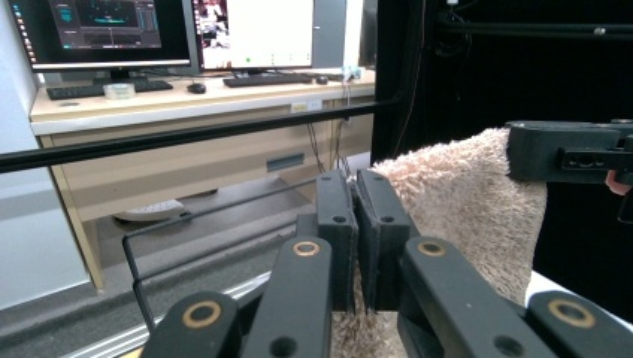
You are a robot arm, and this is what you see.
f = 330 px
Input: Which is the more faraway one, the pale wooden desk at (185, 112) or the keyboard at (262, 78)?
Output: the keyboard
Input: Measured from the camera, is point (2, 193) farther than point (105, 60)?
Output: no
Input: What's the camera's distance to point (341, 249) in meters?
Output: 0.08 m
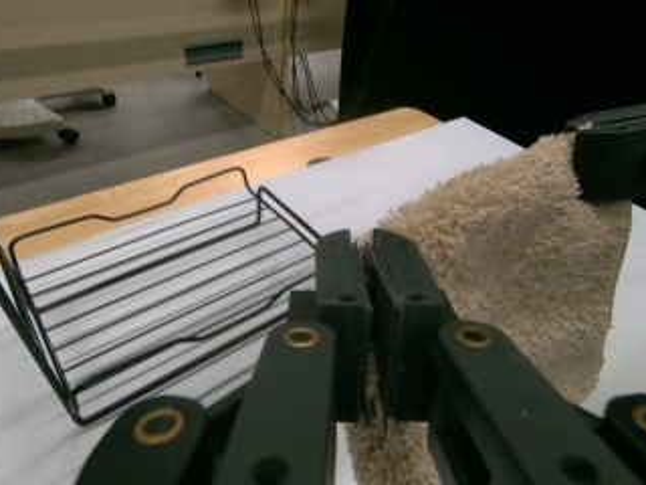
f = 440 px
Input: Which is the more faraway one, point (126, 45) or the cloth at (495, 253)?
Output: point (126, 45)
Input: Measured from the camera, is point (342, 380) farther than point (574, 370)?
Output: no
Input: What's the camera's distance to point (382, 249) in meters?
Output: 0.10 m
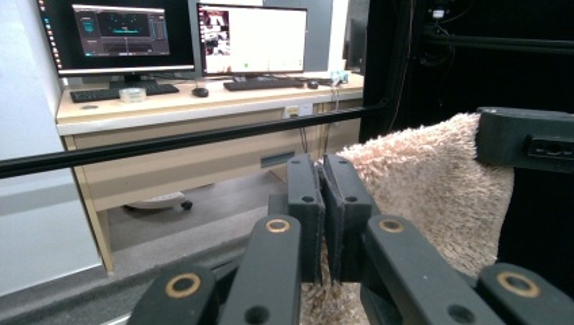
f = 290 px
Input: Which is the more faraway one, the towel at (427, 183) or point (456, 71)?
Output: point (456, 71)
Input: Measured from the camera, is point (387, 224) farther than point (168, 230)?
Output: no
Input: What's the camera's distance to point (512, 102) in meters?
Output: 1.14 m
